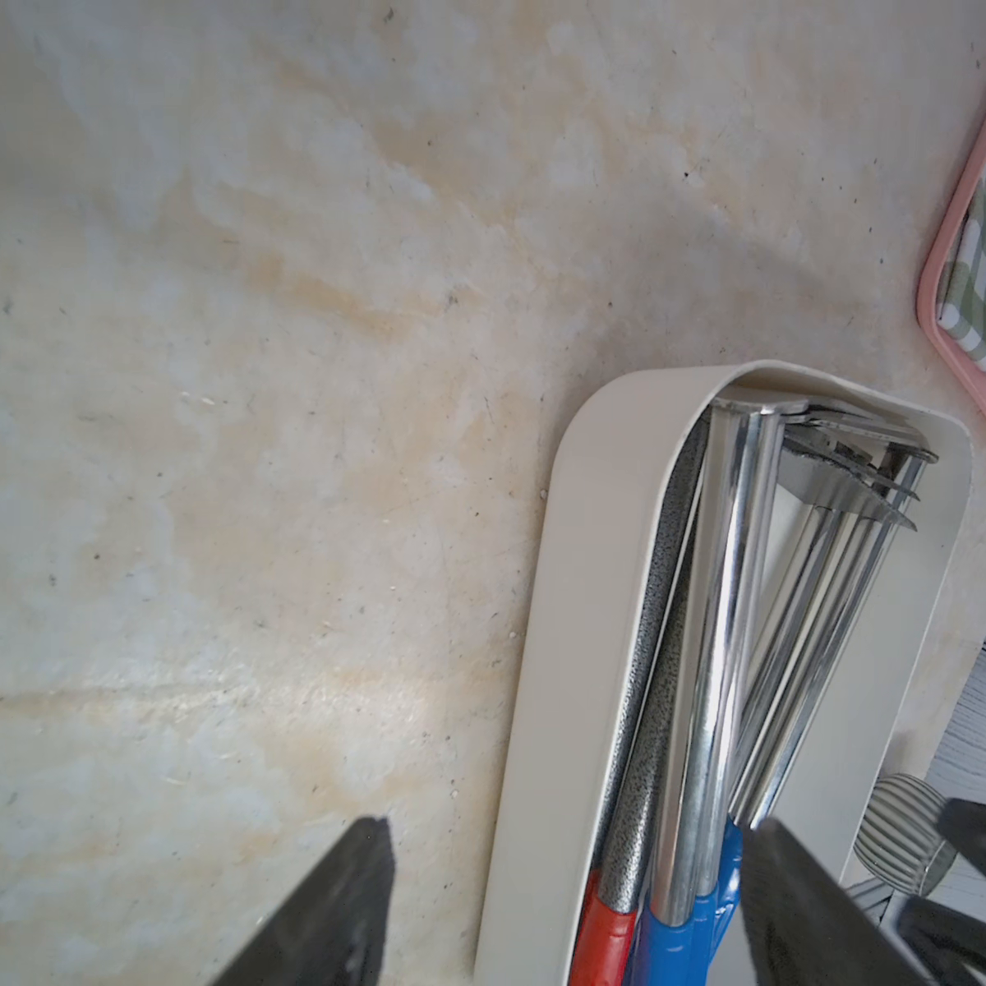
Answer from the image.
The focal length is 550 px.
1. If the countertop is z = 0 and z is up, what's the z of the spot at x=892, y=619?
Measured up from the countertop, the spot at x=892, y=619 is at 0.067 m.
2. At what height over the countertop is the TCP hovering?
The tool tip's height over the countertop is 0.141 m.
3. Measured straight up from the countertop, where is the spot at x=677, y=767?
Measured up from the countertop, the spot at x=677, y=767 is at 0.079 m.
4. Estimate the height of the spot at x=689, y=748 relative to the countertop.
The spot at x=689, y=748 is 0.083 m above the countertop.
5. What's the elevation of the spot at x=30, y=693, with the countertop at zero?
Measured up from the countertop, the spot at x=30, y=693 is at 0.000 m.
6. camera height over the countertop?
The lens's height over the countertop is 0.202 m.
